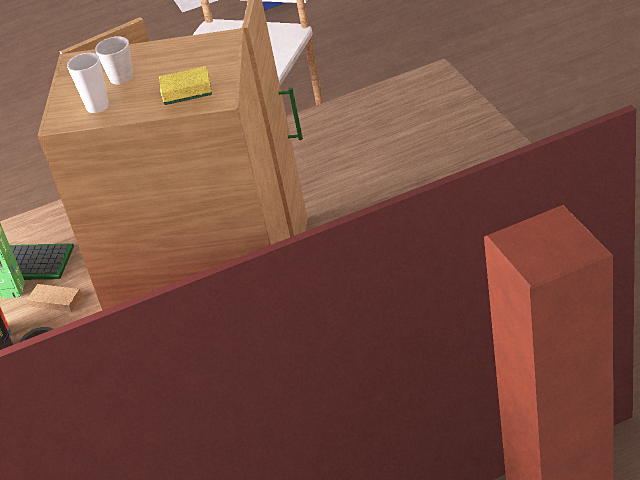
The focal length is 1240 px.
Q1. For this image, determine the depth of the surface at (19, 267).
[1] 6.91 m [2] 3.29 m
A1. [2]

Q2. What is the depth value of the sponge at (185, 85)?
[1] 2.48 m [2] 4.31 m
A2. [1]

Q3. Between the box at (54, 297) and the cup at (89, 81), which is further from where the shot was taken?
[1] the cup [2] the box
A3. [2]

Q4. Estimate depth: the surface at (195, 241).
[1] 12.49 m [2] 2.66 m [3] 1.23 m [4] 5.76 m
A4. [2]

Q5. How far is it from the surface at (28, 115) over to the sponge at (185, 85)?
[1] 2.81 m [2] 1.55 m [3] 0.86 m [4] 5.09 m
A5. [1]

